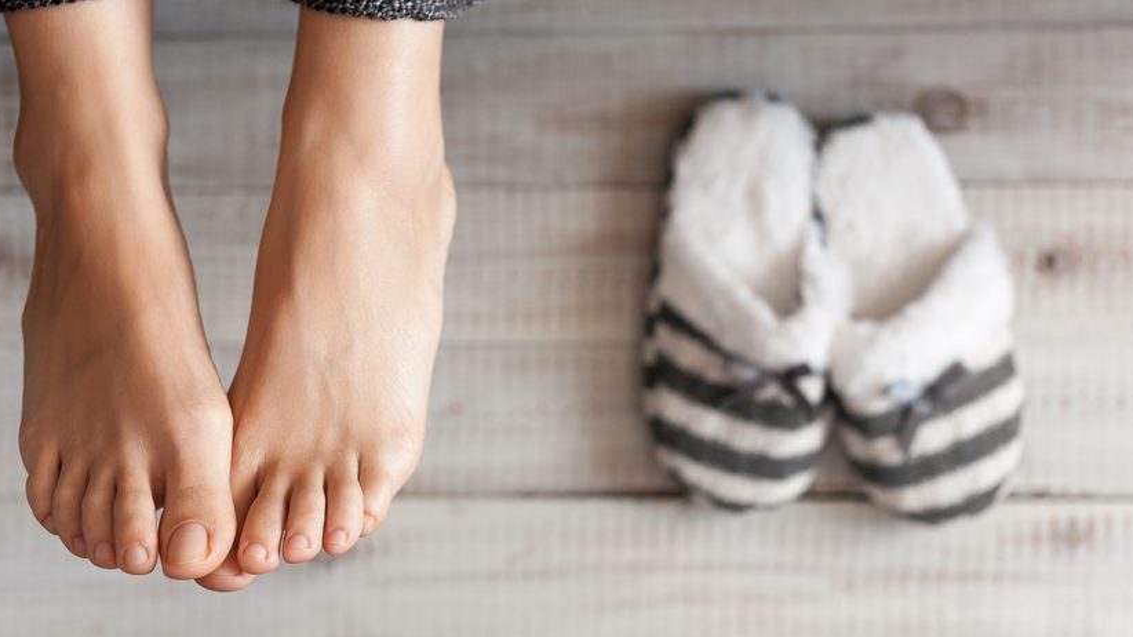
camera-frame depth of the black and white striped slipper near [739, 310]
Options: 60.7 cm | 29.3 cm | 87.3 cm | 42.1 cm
87.3 cm
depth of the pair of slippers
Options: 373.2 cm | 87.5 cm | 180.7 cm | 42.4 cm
87.5 cm
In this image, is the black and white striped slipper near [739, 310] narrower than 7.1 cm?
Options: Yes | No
No
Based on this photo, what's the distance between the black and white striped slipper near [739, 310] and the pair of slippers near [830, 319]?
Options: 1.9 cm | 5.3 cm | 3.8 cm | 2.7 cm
5.3 cm
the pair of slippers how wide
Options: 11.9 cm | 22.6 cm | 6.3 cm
22.6 cm
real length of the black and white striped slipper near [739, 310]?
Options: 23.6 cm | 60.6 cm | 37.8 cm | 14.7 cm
23.6 cm
